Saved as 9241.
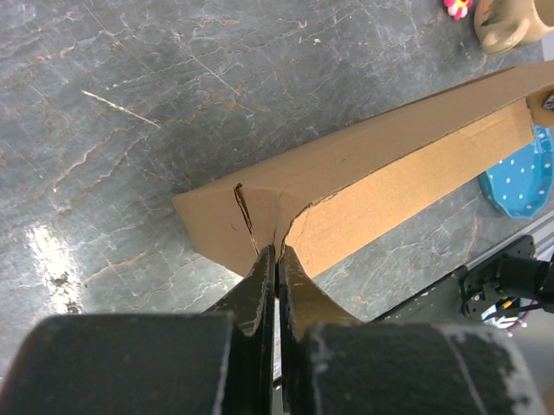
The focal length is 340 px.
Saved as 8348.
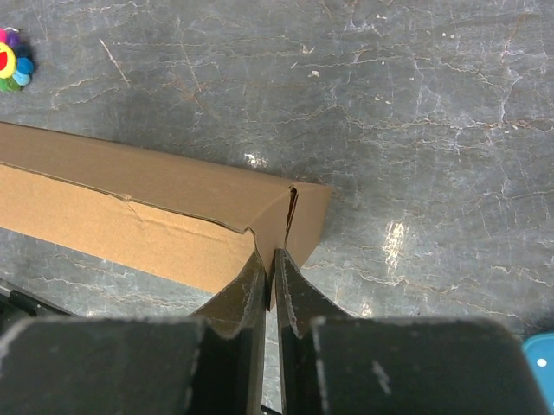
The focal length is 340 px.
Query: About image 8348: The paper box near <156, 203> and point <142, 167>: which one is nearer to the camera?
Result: the paper box near <156, 203>
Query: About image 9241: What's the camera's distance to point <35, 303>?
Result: 0.274 m
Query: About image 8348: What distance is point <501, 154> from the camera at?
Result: 0.295 m
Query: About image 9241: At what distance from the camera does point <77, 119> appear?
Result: 0.285 m
